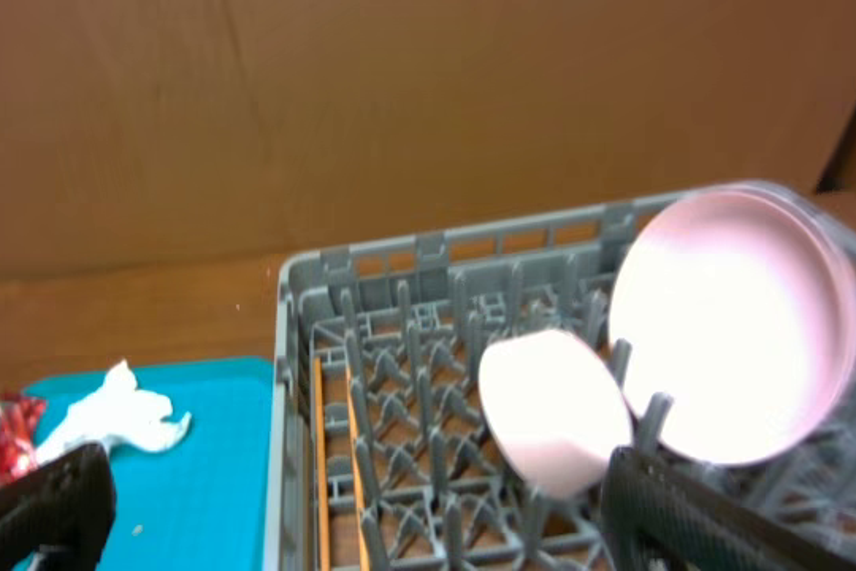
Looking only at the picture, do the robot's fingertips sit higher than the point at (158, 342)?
No

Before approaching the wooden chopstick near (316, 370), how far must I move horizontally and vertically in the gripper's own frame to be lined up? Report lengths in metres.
Left by 0.040 m / down by 0.211 m

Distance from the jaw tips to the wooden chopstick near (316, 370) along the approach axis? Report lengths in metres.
0.344 m

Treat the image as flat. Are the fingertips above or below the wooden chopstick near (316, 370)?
Below

